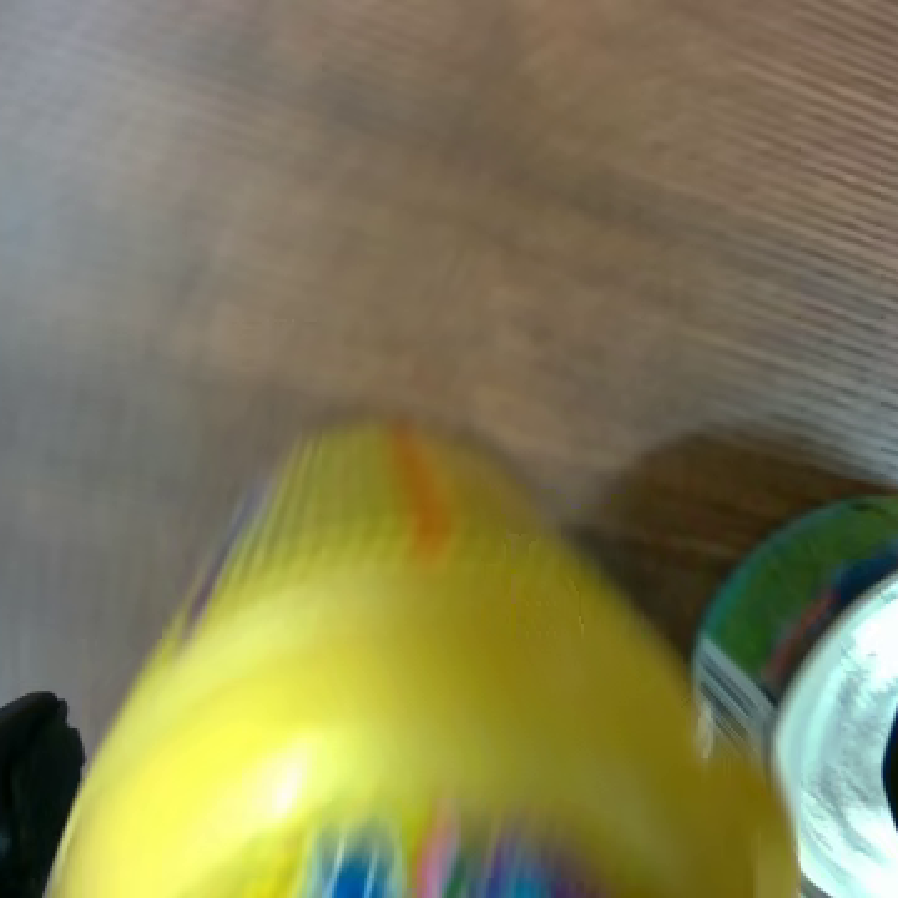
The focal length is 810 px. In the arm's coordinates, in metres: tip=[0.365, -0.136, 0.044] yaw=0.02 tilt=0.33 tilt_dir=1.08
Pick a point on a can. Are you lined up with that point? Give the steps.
Can: at (894, 599)
Where the gripper would land: (430, 584)
Error right in the image ≈ 0.071 m
Error up in the image ≈ 0.006 m
Image right, in the arm's axes = (cos(yaw), sin(yaw)) = (cos(0.02), sin(0.02)) = (1.000, 0.020)
Image up, in the arm's axes = (-sin(yaw), cos(yaw)) = (-0.020, 1.000)
Move = error right * image right + error up * image up = 0.071 * (1.000, 0.020) + 0.006 * (-0.020, 1.000) = (0.071, 0.007) m
New position = tip + move = (0.365, -0.136) + (0.071, 0.007) = (0.436, -0.129) m
Distance to move = sqrt(0.071^2 + 0.007^2) = 0.071 m
Lined up (within 0.02 m)? 0.071 >= 0.02, so no
